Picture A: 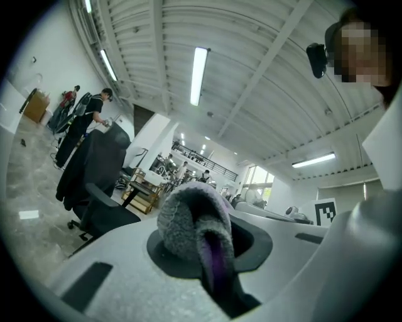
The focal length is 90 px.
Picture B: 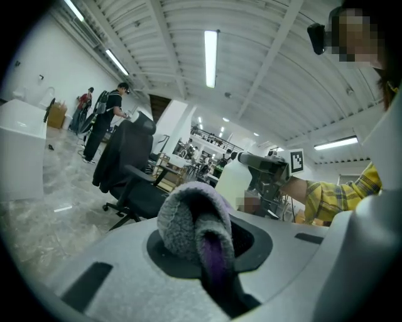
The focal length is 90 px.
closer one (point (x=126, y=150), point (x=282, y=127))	point (x=126, y=150)
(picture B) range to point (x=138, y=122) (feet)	2.4
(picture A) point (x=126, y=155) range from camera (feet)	8.5
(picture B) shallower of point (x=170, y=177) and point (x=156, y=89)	point (x=170, y=177)
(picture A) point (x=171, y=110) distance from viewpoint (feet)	10.0
